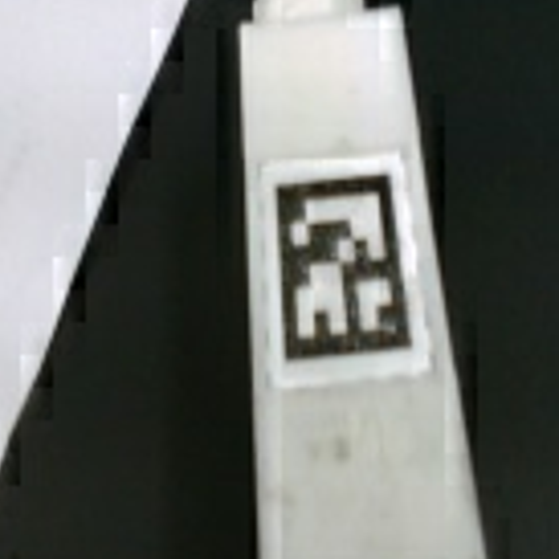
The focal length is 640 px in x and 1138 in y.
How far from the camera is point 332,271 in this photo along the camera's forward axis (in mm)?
105

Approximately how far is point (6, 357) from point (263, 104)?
63mm

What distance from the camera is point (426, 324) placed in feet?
0.334

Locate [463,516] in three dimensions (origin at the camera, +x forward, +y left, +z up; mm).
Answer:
(91, -26, -19)

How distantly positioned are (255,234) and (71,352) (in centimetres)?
4.9

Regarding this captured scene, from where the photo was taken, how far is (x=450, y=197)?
15.0 centimetres

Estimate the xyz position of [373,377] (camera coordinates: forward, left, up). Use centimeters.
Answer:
(9.9, -1.4, -0.8)

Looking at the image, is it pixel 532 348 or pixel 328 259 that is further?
pixel 532 348

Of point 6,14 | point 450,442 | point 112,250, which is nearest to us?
point 450,442

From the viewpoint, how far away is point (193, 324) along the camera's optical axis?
137 mm

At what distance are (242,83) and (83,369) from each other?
48mm

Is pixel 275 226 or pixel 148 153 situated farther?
pixel 148 153

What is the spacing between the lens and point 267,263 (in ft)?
0.346

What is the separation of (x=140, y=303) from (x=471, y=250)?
7.3 centimetres

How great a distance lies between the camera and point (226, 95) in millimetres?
159

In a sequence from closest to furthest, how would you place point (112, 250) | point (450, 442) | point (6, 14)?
1. point (450, 442)
2. point (112, 250)
3. point (6, 14)

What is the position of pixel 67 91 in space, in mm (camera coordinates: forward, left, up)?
(158, 52, 26)

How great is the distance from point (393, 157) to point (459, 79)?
0.187 feet

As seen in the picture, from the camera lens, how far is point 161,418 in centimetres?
12.9

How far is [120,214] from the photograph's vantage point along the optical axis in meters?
0.146

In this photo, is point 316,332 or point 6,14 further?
point 6,14

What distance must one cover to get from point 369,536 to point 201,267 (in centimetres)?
6.4

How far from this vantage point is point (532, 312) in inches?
5.50
